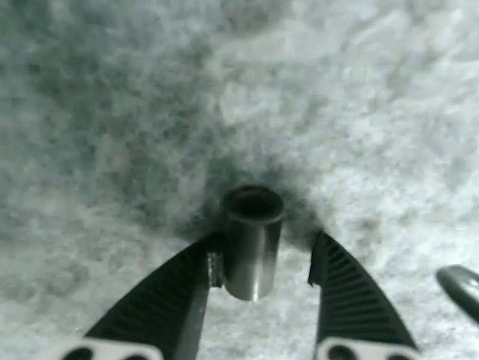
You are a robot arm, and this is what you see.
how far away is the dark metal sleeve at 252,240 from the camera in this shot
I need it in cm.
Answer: 9.8 centimeters
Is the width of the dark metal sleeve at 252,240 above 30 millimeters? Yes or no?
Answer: No
